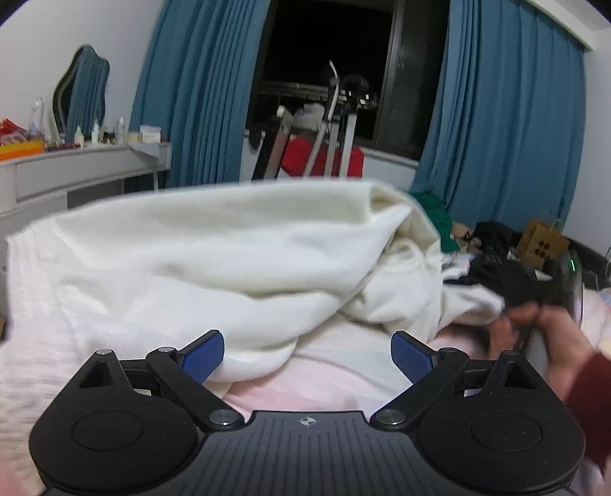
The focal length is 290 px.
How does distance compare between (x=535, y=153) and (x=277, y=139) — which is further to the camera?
(x=535, y=153)

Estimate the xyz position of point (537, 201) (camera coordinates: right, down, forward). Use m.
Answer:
(1.623, -0.469, 1.510)

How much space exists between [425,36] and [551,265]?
164.5cm

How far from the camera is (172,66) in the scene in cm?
133.9

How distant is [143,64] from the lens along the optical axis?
4.299 ft

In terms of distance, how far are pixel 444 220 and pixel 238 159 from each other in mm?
1223

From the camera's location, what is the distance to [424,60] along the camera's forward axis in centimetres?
141.7

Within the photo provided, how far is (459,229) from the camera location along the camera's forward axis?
1495 mm

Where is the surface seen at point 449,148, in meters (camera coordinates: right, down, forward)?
(0.835, -0.711, 1.448)

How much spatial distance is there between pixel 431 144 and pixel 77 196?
2.080 m

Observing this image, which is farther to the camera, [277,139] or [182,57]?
[182,57]

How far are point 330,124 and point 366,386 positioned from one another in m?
1.105

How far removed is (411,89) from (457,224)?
94.3 centimetres

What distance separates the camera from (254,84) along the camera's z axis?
61.20 inches

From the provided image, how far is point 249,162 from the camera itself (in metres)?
1.676

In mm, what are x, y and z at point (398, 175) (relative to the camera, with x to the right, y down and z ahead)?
(548, -566, 1639)

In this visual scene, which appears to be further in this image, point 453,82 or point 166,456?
point 453,82

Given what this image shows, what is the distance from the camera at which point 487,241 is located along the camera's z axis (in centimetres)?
128.4

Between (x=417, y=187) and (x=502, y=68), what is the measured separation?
109.7 centimetres

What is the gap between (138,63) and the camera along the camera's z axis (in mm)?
1266

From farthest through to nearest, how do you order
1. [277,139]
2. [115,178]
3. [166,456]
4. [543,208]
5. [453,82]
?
[543,208] > [453,82] > [115,178] > [277,139] > [166,456]

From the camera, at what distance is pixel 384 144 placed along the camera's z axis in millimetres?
1649

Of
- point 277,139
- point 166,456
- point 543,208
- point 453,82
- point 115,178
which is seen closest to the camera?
point 166,456
